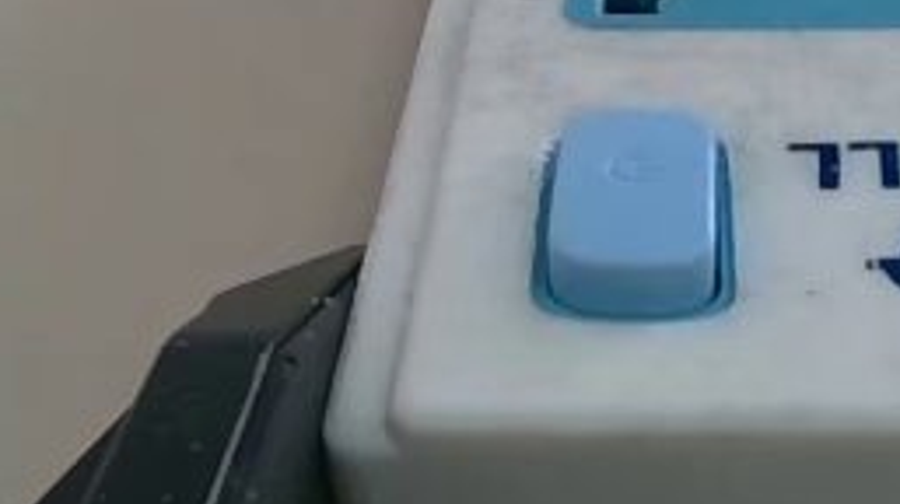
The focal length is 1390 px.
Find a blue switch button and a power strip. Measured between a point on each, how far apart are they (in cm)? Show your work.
Blue switch button: pixel (632, 239), depth ~ 8.7 cm
Power strip: pixel (796, 341), depth ~ 8.4 cm
Offset across the image ~ 1.2 cm
Depth offset = 8.7 - 8.4 = 0.3 cm
Total distance = sqrt(offset across the image**2 + depth offset**2) = sqrt(1.2**2 + 0.3**2) = 1.2 cm
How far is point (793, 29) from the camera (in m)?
0.112
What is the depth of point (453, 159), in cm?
10.0
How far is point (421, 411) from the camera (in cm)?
8.0
